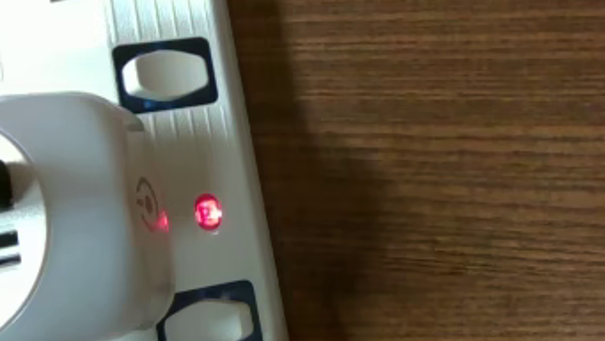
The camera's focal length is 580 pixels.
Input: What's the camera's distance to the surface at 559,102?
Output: about 13.3 cm
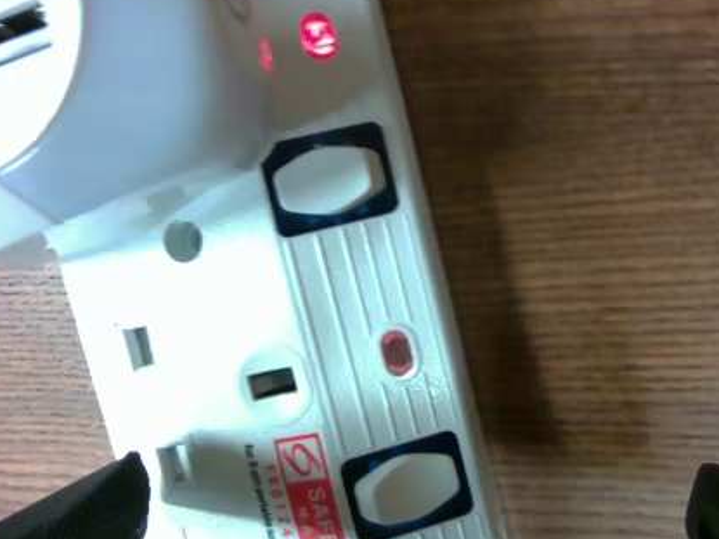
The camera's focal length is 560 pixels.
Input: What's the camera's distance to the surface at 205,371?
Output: about 10.0 cm
